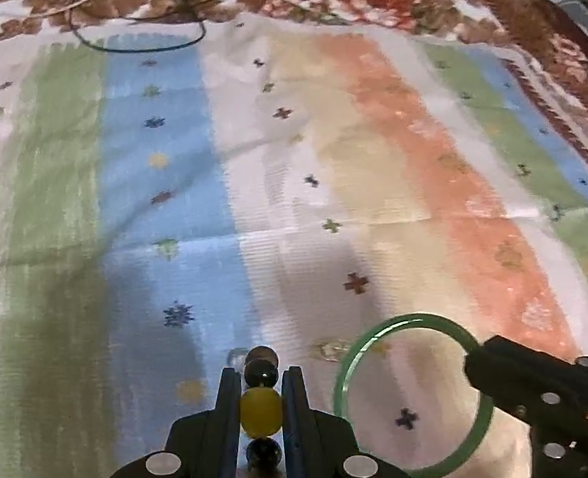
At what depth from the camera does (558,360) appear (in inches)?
6.00

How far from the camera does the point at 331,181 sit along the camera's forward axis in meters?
0.424

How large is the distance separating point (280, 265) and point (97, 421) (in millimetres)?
185

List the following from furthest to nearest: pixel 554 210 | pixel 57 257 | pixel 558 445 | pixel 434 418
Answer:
1. pixel 554 210
2. pixel 57 257
3. pixel 434 418
4. pixel 558 445

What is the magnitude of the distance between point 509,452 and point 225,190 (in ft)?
1.078

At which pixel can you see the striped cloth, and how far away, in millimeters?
[111, 205], 360 millimeters

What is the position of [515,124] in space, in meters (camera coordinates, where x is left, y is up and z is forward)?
(-0.354, 0.188, 0.620)

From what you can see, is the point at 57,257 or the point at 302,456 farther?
the point at 57,257

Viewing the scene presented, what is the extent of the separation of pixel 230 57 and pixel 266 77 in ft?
0.207

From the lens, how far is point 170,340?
297mm

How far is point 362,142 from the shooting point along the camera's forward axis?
47.9 cm

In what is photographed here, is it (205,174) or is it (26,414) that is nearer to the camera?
(26,414)

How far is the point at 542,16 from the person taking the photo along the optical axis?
0.882m

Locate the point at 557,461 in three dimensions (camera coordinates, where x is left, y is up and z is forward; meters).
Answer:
(-0.080, -0.063, 0.100)

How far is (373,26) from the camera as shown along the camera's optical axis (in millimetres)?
705

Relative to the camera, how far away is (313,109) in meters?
0.500

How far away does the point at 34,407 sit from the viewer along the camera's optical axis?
0.783 ft

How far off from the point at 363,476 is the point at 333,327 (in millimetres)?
255
